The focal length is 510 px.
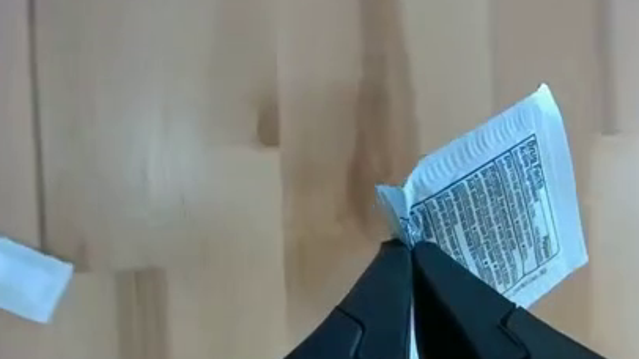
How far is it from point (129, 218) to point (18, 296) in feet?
0.155

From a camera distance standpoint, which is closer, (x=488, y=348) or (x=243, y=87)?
(x=488, y=348)

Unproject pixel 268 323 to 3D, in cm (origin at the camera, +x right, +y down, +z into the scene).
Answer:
(-1.9, 5.6, 20.2)

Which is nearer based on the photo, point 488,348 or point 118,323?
point 488,348

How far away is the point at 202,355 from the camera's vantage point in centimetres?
20.0

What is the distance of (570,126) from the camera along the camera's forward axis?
211 mm

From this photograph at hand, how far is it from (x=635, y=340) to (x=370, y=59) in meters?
0.171

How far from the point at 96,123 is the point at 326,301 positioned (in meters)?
0.109

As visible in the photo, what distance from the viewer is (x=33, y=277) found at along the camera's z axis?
0.195 m

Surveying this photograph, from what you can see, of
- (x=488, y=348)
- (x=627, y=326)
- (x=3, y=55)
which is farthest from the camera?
(x=627, y=326)

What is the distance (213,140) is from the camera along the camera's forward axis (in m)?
0.200

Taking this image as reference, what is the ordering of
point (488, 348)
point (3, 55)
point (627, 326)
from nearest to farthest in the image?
point (488, 348), point (3, 55), point (627, 326)

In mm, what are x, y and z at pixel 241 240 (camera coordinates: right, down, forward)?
(-29, 23, 201)

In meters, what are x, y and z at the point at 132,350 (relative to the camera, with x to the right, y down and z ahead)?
(-0.069, 0.064, 0.198)

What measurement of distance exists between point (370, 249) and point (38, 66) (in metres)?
0.139

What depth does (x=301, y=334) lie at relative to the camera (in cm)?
20.3

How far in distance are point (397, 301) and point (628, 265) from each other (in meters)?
0.187

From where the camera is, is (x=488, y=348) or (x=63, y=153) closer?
(x=488, y=348)

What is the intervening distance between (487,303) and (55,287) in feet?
0.563

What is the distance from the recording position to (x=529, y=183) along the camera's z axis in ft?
0.379

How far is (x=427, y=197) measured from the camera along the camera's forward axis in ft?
0.352

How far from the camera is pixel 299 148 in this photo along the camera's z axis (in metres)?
0.202

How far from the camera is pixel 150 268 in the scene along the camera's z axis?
198mm
